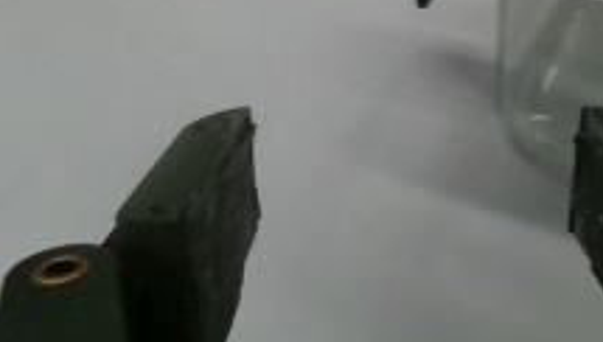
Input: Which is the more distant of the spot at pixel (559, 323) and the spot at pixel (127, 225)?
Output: Of the spot at pixel (559, 323) and the spot at pixel (127, 225), the one with the larger depth is the spot at pixel (559, 323).
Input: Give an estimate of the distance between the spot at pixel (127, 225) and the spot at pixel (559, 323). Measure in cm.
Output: The spot at pixel (127, 225) and the spot at pixel (559, 323) sit about 11.9 cm from each other.
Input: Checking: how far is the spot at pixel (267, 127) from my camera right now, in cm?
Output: The distance from the camera to the spot at pixel (267, 127) comes out to 20.5 cm.
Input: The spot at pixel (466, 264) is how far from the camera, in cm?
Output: The spot at pixel (466, 264) lies at roughly 16.3 cm from the camera.
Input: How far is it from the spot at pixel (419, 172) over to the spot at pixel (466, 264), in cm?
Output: The spot at pixel (419, 172) and the spot at pixel (466, 264) sit about 3.3 cm from each other.
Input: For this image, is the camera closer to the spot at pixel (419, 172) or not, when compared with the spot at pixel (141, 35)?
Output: Yes.
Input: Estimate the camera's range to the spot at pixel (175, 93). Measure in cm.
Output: Measured from the camera, the spot at pixel (175, 93) is 22.3 cm away.
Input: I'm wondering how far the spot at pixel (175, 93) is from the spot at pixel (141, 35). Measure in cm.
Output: In the real scene, the spot at pixel (141, 35) and the spot at pixel (175, 93) are separated by 3.8 cm, point to point.
